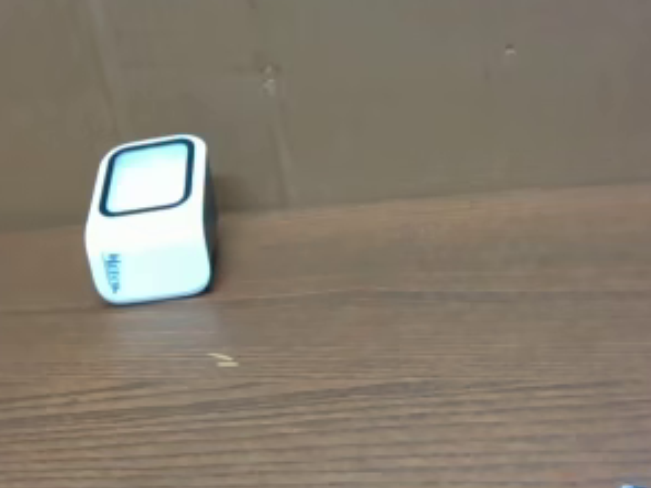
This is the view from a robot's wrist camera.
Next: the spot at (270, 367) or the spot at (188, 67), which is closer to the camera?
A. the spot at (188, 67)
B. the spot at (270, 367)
B.

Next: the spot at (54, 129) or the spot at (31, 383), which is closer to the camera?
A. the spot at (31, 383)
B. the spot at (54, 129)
A.

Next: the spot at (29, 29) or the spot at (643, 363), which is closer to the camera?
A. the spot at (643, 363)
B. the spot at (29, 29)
A.

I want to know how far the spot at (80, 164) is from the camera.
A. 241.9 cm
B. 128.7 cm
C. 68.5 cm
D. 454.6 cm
C.

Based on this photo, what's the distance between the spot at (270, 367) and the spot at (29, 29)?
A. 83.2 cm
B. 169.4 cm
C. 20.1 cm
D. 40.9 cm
D.

